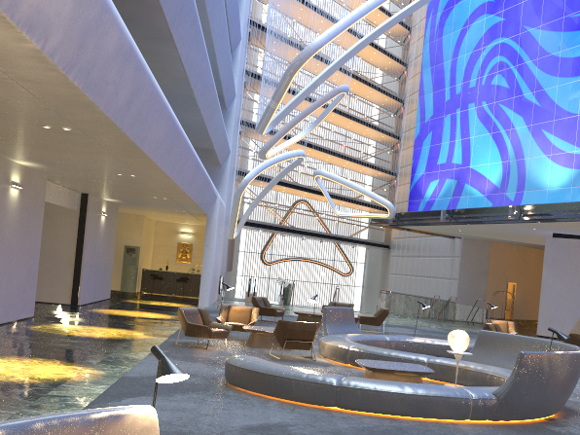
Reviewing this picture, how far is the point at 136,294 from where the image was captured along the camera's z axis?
122 feet

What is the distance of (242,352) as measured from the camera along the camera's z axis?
17.1 metres

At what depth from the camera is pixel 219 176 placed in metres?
39.3

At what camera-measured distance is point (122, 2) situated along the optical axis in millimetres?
17571

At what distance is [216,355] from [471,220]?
1928 cm

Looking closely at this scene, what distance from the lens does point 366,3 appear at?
24696mm

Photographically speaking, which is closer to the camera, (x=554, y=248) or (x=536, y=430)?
(x=536, y=430)

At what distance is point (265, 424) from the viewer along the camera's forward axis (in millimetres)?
9585

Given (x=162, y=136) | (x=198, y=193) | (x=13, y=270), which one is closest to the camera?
(x=162, y=136)

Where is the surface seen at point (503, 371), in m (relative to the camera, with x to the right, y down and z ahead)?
(3.52, 2.53, 14.02)

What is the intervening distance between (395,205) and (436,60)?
20.7 m

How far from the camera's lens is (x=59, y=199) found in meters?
24.2

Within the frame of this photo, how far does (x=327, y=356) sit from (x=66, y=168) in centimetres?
702

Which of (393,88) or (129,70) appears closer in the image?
(129,70)

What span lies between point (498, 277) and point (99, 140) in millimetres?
37340

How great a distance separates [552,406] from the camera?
459 inches

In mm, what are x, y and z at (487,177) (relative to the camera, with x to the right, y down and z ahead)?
(8149, -1642, 35573)

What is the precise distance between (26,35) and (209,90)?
17.5 meters

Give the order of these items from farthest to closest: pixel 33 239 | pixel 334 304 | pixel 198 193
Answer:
pixel 334 304, pixel 198 193, pixel 33 239

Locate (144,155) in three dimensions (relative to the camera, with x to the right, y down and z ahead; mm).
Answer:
(-2475, -1054, 14852)

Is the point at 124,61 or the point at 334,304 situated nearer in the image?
the point at 124,61

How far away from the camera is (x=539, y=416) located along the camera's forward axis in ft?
37.9

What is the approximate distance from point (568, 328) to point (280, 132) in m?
13.4
